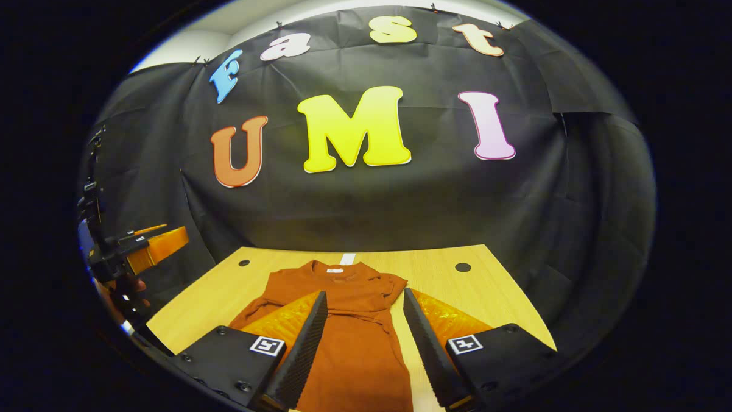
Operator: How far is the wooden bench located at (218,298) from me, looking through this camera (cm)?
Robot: 44.8 centimetres
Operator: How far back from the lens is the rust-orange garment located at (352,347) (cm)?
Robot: 31.4 centimetres
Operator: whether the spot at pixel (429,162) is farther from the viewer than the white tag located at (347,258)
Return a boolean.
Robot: false
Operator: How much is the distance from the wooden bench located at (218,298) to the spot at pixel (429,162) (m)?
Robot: 0.893 metres
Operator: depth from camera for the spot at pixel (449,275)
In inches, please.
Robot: 21.4 inches
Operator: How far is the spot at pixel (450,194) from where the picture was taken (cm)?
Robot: 64.1 centimetres
